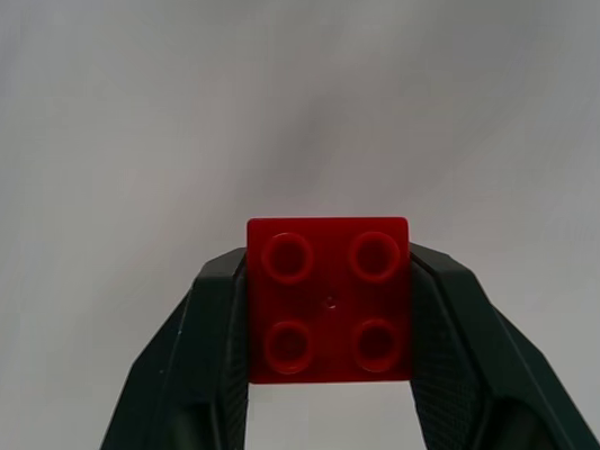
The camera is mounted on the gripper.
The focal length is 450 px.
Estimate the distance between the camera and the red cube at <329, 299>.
84 mm.
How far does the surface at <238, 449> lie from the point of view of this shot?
70 mm.
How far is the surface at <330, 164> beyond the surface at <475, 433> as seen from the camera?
107 mm.
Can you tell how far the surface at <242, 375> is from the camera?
76 mm.
